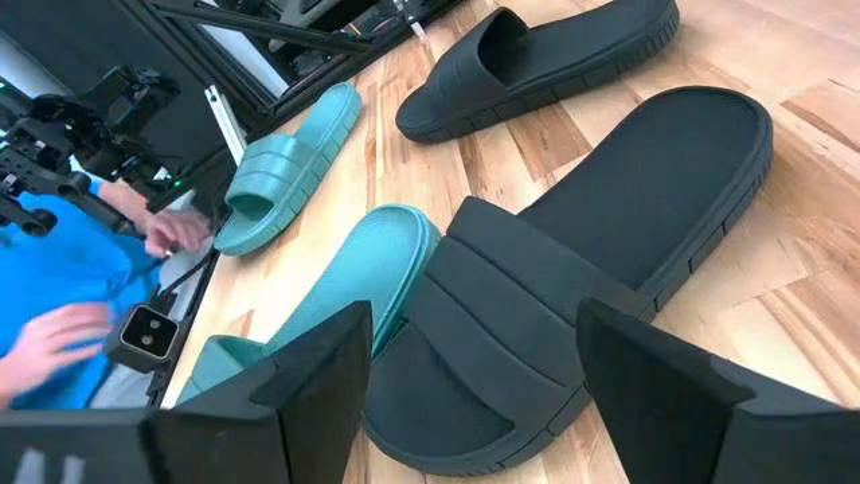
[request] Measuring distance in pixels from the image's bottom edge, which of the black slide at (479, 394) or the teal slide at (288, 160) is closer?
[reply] the black slide
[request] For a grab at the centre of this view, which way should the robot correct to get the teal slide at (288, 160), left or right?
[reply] left
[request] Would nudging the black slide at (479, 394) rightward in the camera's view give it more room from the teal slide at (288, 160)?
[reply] yes
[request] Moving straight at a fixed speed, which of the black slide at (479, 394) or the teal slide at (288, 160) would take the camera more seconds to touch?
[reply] the teal slide
